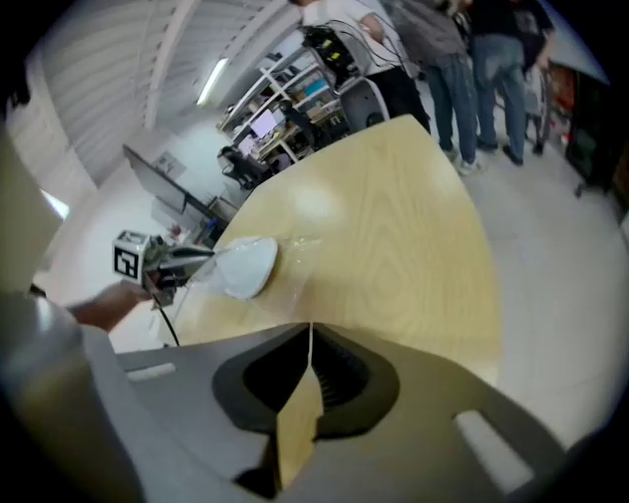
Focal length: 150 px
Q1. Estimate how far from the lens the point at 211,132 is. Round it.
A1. 261 centimetres.

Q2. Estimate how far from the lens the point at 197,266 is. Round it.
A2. 23 centimetres.

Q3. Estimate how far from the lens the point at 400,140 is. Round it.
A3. 21 centimetres.

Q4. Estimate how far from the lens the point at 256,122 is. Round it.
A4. 228 centimetres.

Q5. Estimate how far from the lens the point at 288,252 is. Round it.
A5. 21 centimetres.

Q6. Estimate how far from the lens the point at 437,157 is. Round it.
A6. 14 centimetres.

